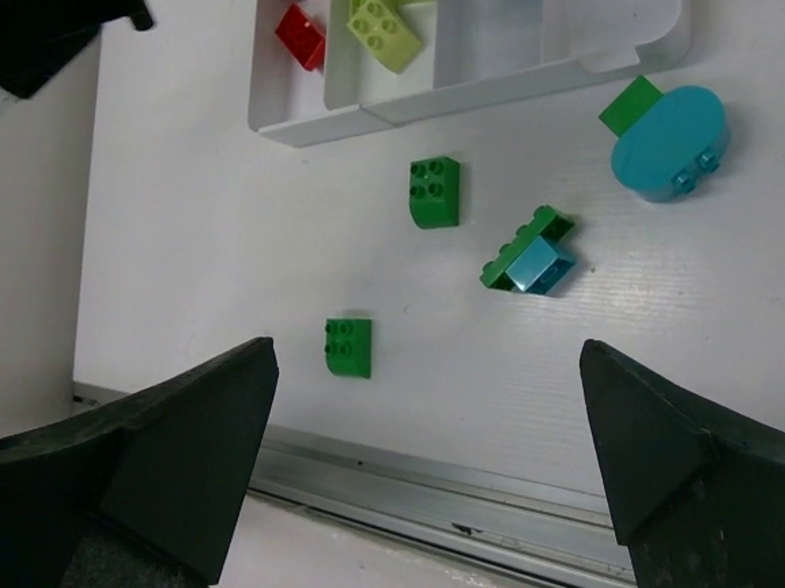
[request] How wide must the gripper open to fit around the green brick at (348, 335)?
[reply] ~3.5 cm
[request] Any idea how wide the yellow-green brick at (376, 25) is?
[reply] ~3.2 cm
